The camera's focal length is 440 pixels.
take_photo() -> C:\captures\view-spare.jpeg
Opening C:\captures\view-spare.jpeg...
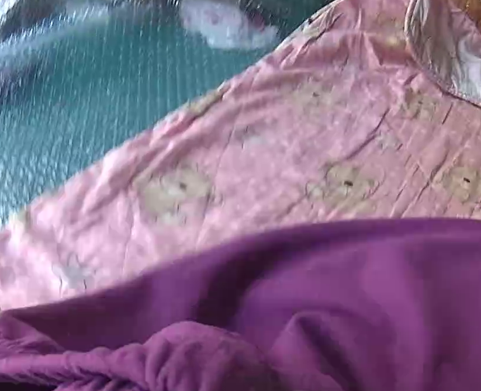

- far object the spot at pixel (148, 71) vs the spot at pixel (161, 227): The spot at pixel (148, 71).
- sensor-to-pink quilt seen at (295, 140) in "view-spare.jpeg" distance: 0.373 m.
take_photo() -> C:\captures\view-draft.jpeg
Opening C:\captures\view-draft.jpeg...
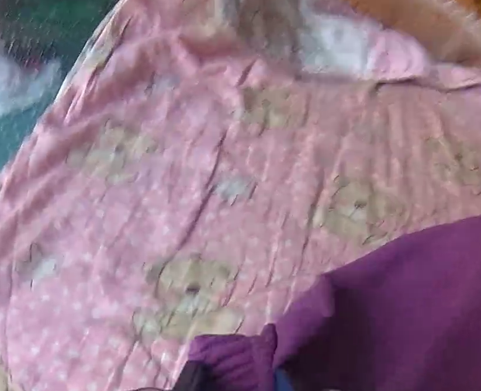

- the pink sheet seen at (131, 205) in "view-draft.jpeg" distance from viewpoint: 0.267 m.
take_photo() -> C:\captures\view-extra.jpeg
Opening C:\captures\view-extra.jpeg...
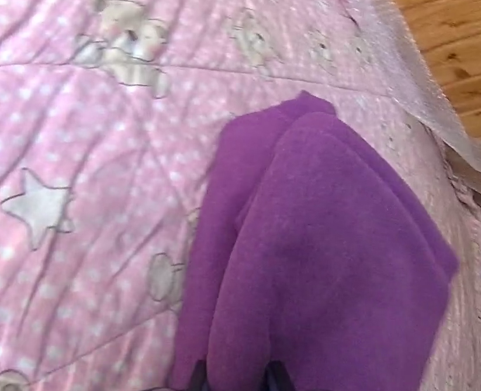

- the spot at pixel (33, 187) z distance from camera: 0.140 m.
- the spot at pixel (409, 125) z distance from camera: 0.631 m.
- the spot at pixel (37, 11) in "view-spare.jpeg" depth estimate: 0.464 m.
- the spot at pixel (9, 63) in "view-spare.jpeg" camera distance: 0.420 m.
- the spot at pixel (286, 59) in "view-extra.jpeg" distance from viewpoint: 0.333 m.
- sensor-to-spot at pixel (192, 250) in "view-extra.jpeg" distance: 0.188 m.
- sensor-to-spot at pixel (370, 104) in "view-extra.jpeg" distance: 0.487 m.
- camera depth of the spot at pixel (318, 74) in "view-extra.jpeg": 0.380 m.
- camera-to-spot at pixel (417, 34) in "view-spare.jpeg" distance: 0.429 m.
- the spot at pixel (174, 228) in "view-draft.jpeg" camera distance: 0.258 m.
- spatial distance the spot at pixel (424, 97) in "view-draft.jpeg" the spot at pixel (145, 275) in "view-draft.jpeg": 0.313 m.
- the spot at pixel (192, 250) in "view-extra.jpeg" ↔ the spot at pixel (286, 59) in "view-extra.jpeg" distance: 0.204 m.
